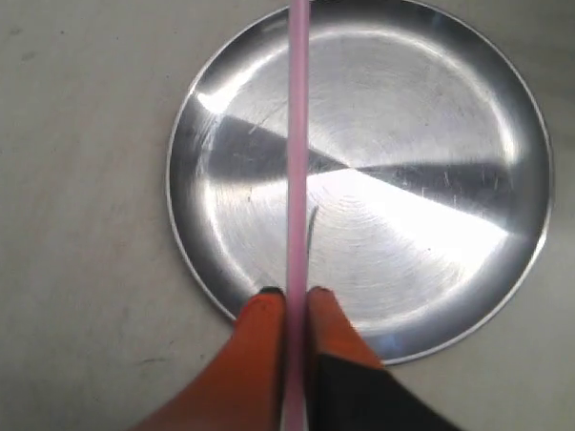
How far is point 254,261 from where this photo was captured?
32.6cm

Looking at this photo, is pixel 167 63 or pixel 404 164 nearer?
pixel 404 164

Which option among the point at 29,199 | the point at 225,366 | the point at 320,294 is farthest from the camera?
the point at 29,199

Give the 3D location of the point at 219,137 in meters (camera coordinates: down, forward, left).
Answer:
(-0.058, 0.347, 0.050)

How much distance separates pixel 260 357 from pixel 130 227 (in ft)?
0.902

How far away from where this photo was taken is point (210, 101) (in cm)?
34.8

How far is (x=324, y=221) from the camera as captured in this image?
0.329m

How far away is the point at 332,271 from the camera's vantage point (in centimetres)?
32.1

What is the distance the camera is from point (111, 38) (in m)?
0.371

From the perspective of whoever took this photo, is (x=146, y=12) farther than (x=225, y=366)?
Yes

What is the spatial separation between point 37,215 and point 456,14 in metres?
0.344

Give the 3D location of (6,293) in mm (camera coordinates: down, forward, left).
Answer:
(53, 333, 194)

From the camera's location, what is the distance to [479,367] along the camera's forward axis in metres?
0.302

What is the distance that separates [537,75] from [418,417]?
0.341m

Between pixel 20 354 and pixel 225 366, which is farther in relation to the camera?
pixel 20 354

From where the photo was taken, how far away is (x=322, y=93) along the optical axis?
348mm

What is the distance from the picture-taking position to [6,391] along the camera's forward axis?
319mm

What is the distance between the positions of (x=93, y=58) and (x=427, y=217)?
0.282m

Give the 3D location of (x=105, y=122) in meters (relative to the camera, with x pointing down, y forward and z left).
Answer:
(-0.071, 0.357, 0.138)

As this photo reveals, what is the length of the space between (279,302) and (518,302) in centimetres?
25.6

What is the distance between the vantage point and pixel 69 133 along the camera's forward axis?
1.169 ft

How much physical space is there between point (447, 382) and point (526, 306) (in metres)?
0.071

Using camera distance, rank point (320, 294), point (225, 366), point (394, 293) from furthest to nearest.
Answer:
point (394, 293)
point (320, 294)
point (225, 366)
